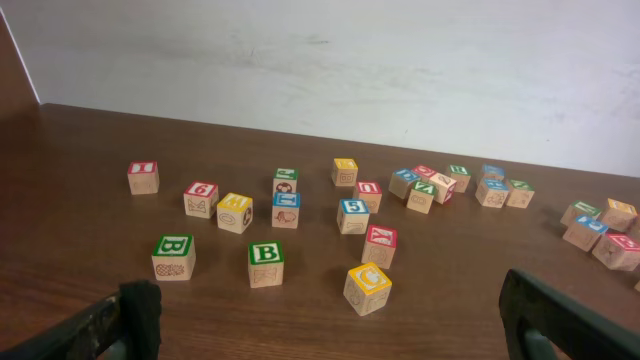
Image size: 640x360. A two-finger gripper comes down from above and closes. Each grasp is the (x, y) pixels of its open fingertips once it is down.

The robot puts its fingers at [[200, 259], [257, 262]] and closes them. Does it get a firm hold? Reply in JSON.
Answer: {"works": false, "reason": "finger_hits_object"}

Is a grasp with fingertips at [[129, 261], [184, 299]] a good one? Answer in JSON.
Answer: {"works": false, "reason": "slips"}

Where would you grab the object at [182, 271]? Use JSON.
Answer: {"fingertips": [[147, 263], [204, 266]]}

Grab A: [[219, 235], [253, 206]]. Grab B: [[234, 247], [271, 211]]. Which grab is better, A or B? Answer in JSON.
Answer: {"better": "A", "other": "slips"}

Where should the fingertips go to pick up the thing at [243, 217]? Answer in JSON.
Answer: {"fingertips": [[218, 232], [260, 216]]}

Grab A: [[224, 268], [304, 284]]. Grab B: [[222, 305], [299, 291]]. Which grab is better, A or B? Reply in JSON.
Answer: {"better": "A", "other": "misses"}

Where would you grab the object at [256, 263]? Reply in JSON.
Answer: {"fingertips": [[237, 273], [292, 268]]}

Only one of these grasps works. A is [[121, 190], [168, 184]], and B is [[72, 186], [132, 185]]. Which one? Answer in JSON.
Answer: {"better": "A", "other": "finger_hits_object"}

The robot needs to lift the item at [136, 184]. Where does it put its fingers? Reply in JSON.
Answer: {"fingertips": [[126, 182], [164, 186]]}

